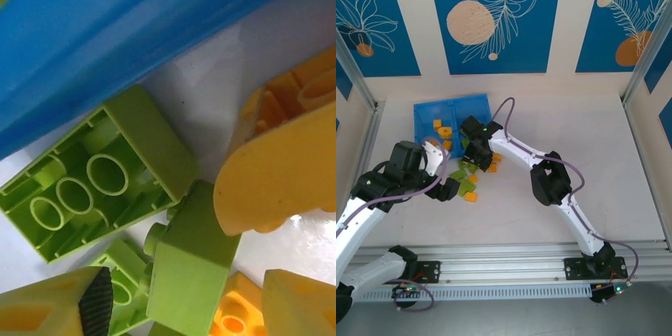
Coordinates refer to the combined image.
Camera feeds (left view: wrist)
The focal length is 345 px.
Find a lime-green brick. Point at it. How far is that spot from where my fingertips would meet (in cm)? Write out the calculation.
Where the fingertips would meet: pixel (186, 284), depth ≈ 9.4 cm
Lime-green brick: pixel (192, 257), depth ≈ 8.5 cm
Ahead = object depth − fingertip depth = 8.5 − 9.4 = -0.9 cm
Right of the fingertips ≈ 0.1 cm
Down from the fingertips ≈ -1.0 cm
Straight-line distance = √(ahead² + right² + down²) = √((-0.9)² + 0.1² + (-1.0)²) = 1.3 cm
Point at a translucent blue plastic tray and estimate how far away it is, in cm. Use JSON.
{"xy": [79, 38], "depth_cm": 4.3}
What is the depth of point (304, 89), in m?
0.073
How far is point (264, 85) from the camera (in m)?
0.087
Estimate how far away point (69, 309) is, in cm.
6.8
